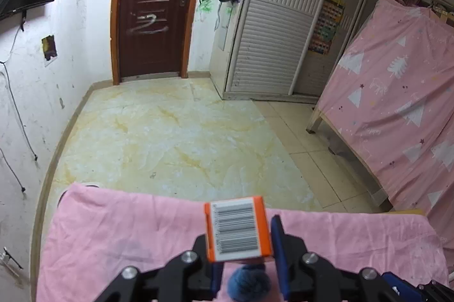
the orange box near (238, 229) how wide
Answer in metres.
0.027 m
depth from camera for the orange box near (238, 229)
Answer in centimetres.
8.1 cm
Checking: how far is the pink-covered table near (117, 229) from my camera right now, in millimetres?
152 mm
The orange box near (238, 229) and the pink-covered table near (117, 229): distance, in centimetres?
14.1 cm
